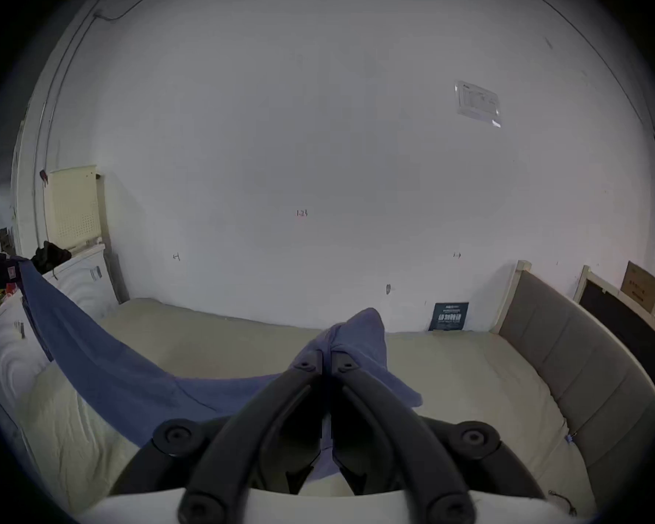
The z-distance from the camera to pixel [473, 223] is 674 millimeters.
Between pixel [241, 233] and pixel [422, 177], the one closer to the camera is pixel [422, 177].
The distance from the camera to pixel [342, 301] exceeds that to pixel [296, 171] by 151 millimeters.
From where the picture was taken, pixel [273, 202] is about 726 millimeters away.
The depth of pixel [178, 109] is 607 millimeters.
